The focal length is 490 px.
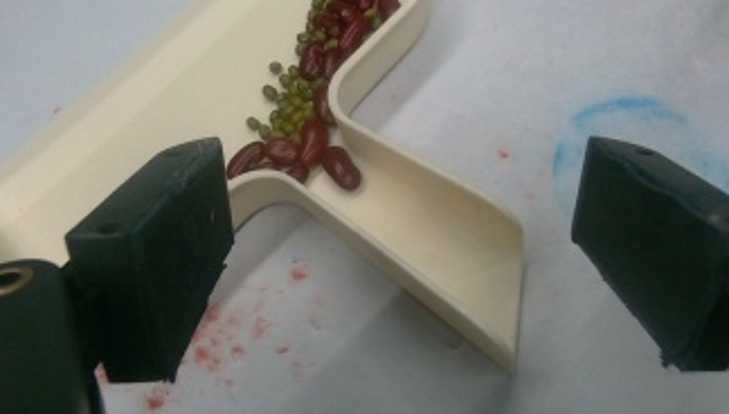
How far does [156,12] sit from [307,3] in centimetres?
7.1

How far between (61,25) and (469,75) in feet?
0.623

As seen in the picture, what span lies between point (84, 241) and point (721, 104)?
15.7 centimetres

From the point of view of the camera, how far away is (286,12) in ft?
0.630

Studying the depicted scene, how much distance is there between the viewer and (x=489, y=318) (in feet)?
0.399

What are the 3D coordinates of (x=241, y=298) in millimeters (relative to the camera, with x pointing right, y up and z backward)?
(-35, -26, -141)

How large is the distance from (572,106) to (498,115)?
0.022 meters

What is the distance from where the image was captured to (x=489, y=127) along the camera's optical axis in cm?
14.7

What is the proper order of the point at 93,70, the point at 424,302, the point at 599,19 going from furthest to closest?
the point at 93,70 → the point at 599,19 → the point at 424,302

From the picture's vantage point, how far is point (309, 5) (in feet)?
0.626

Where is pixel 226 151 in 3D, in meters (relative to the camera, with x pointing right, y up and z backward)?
(-0.047, 0.019, -0.167)

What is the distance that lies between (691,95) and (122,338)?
15.3 centimetres

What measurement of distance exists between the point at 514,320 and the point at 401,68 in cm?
9.1

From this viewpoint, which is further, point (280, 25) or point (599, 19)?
point (280, 25)

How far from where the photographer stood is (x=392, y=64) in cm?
16.4

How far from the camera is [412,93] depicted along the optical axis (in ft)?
0.524

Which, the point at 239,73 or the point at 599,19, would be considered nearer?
the point at 599,19

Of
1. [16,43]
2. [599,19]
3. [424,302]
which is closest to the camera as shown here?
[424,302]

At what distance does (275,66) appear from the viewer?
0.177 m

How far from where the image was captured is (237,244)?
0.150 m

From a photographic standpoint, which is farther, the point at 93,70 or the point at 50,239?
the point at 93,70

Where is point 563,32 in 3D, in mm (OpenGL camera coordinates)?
(65, 57, -157)

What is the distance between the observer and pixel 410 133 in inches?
6.04
